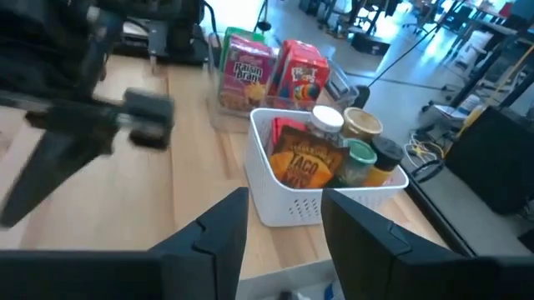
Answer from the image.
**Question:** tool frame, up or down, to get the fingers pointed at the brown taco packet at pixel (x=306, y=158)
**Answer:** Down.

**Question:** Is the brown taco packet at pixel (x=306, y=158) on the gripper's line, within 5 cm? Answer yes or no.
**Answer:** no

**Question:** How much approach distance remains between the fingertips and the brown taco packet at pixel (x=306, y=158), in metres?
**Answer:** Approx. 0.197 m.

